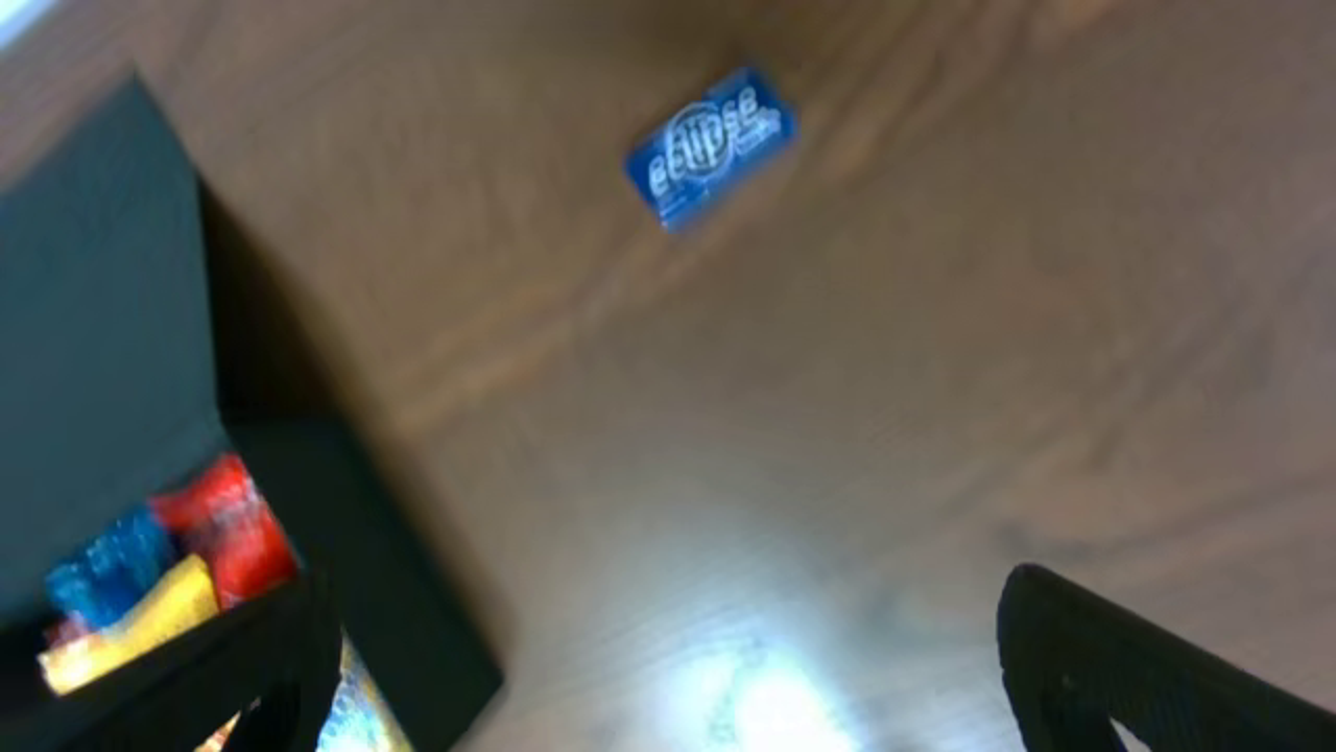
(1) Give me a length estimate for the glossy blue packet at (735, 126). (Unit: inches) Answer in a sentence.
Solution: The maximum extent of the glossy blue packet at (735, 126) is roughly 3.0 in.
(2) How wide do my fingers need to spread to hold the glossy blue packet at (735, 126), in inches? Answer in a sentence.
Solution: The true width of the glossy blue packet at (735, 126) is 1.6 in.
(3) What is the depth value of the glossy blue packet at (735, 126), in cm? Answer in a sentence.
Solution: Seen from the camera, the glossy blue packet at (735, 126) lies at a depth of 30.9 cm.
